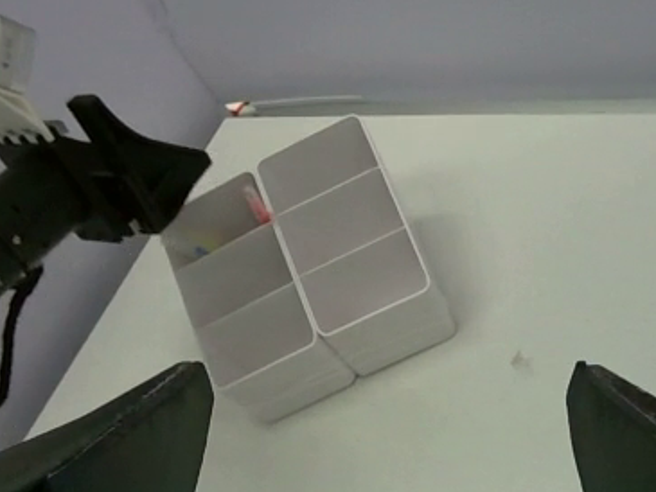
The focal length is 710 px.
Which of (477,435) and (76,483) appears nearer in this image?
(76,483)

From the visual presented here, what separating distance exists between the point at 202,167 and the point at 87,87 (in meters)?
0.334

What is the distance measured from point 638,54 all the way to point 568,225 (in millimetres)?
167

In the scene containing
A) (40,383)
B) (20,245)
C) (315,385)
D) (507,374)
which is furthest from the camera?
(40,383)

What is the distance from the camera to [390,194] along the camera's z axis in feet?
1.853

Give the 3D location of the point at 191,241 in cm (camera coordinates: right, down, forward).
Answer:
(-11.7, -0.3, 62.3)

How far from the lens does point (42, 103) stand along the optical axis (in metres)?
0.760

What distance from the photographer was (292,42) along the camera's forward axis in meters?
0.796

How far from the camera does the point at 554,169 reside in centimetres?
61.8

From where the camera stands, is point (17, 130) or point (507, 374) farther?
point (507, 374)

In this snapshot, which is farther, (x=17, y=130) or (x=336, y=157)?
(x=336, y=157)

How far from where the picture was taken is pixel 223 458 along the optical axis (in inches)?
23.63

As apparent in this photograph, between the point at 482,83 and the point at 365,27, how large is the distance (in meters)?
0.131

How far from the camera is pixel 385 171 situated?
0.553m

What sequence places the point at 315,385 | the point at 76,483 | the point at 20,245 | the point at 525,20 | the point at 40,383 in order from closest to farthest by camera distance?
1. the point at 76,483
2. the point at 20,245
3. the point at 315,385
4. the point at 525,20
5. the point at 40,383

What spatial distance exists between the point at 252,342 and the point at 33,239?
201 mm

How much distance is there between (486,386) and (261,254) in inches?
8.32

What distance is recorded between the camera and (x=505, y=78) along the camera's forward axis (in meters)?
0.698

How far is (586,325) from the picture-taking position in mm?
514

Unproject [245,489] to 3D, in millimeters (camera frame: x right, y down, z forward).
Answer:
(-66, 197, 570)

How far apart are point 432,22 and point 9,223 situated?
0.427m

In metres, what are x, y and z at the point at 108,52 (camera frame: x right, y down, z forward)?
(-0.242, -0.214, 0.817)

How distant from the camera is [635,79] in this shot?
2.055 feet
